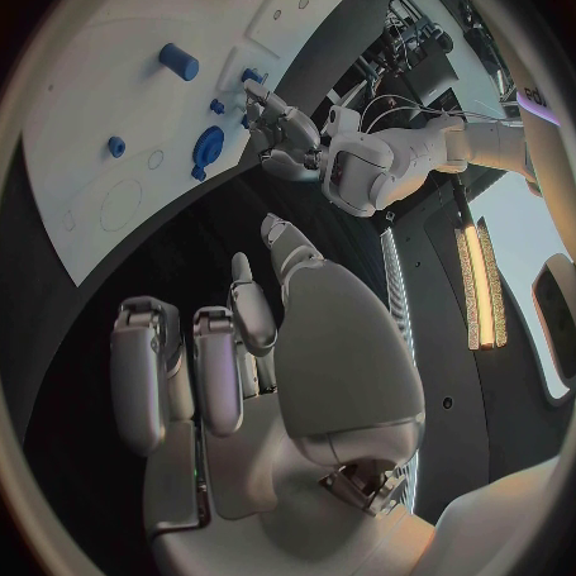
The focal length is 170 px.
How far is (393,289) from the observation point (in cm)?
177.7

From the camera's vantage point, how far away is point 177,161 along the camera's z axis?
7.67 inches

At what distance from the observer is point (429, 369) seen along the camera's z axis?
1.00 metres

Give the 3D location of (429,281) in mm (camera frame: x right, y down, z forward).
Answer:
(1445, -60, 1391)

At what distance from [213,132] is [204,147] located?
0.02m

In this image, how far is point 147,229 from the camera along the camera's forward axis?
232mm

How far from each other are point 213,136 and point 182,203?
5.32 inches

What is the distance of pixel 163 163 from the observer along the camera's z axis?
0.563ft

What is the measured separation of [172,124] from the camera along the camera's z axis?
0.14m

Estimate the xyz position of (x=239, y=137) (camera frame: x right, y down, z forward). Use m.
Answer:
(-0.101, -0.256, 0.301)

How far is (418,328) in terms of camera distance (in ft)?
4.15

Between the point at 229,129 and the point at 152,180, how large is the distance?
160mm

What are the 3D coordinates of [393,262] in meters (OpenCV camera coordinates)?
(1.394, -0.276, 2.015)

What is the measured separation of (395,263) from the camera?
1963mm

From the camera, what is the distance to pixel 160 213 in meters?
0.24
